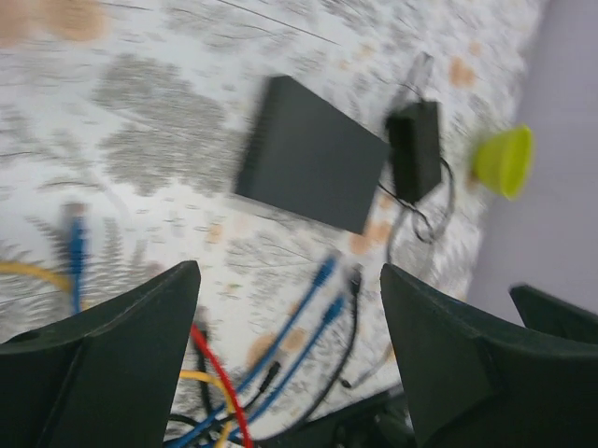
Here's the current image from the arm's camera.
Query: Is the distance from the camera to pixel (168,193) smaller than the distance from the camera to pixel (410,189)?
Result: Yes.
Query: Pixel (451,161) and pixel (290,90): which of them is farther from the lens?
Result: Pixel (451,161).
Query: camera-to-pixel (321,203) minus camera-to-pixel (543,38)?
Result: -0.328 metres.
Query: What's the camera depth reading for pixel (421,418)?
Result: 0.102 metres.
